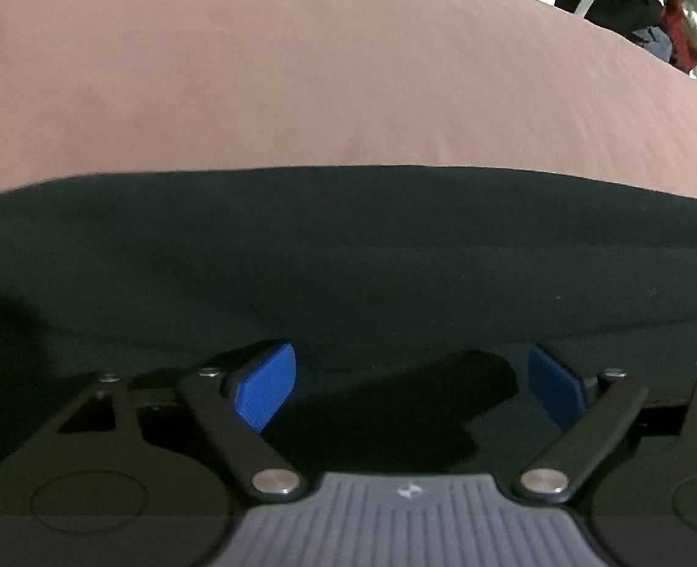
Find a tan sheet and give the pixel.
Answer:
(279,72)

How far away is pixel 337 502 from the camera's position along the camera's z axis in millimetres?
63

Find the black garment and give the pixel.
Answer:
(377, 256)

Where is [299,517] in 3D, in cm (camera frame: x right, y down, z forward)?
(-0.8, 3.3, 6.0)

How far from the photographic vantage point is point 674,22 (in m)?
0.716

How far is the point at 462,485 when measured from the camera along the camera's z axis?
64 mm

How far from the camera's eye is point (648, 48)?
2.385 feet

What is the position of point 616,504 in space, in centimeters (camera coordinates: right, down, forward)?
(3.7, 3.3, 5.2)

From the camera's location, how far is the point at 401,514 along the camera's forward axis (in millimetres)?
59

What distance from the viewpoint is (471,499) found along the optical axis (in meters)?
0.061

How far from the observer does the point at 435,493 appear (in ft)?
0.206

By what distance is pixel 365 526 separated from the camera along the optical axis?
0.058 meters
